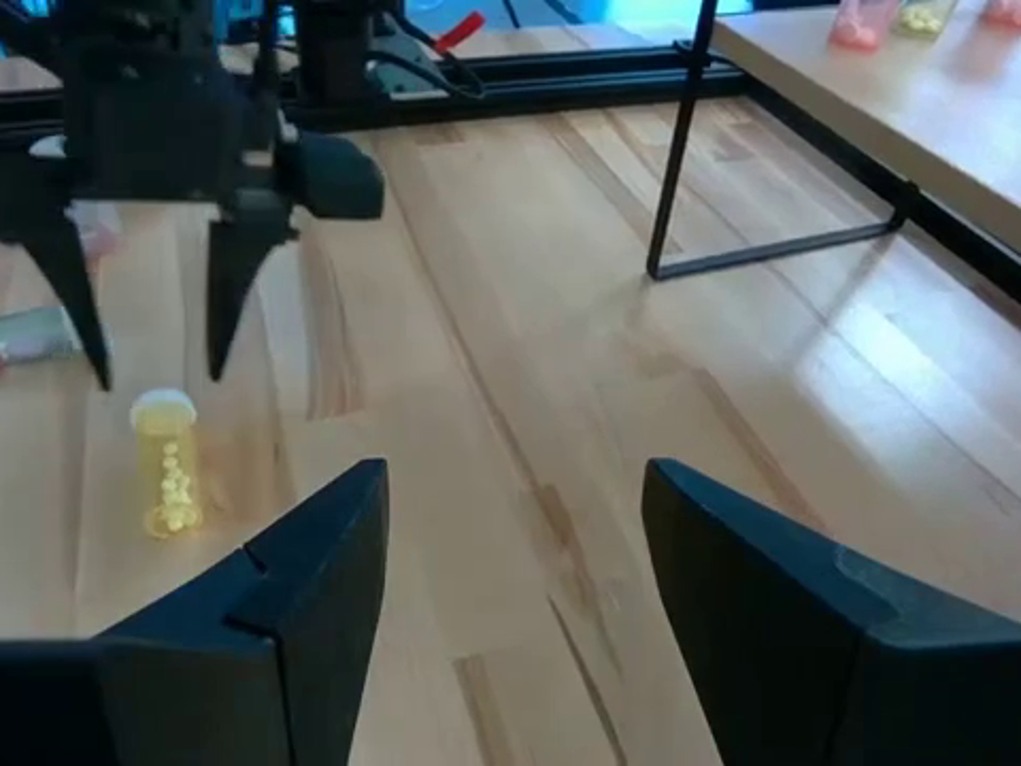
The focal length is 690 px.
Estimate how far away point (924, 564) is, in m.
0.290
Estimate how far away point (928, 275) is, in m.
0.439
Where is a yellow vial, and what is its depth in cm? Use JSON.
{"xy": [162, 407], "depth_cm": 30.2}
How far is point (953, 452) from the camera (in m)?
0.336
